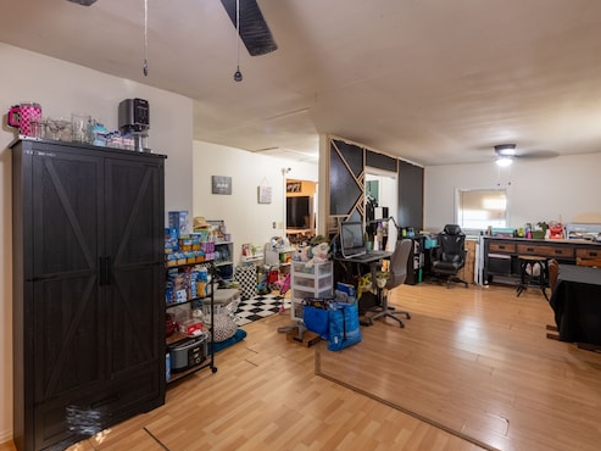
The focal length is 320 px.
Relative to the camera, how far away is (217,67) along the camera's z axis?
2.28 meters

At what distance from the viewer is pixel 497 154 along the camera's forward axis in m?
5.11

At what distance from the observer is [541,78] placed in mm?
2406

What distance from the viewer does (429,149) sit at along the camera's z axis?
5.22 metres

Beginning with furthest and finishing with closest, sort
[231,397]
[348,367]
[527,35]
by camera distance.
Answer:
[348,367]
[231,397]
[527,35]

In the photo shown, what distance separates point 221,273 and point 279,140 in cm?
215

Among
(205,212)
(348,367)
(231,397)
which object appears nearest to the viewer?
(231,397)

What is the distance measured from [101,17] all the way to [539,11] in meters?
2.29

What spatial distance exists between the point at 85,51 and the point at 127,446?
2510 mm

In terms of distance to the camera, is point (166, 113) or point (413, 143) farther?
point (413, 143)

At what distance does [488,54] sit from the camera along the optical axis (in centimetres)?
204

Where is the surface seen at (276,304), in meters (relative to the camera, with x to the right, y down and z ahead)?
(-0.37, 1.20, 4.88)

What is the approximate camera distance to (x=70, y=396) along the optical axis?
1970 mm

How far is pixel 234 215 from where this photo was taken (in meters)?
5.19

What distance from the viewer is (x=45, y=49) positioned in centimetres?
204

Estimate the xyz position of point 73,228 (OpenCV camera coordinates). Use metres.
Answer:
(-1.38, 0.02, 1.96)

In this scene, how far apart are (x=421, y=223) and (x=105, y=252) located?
6515 millimetres

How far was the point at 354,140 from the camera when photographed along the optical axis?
4.63 metres

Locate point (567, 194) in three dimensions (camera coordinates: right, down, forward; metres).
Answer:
(4.85, -0.56, 5.70)

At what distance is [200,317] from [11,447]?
4.58ft

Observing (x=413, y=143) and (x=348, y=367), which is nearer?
(x=348, y=367)

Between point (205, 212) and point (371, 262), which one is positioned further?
point (205, 212)

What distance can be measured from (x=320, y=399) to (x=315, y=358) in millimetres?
647
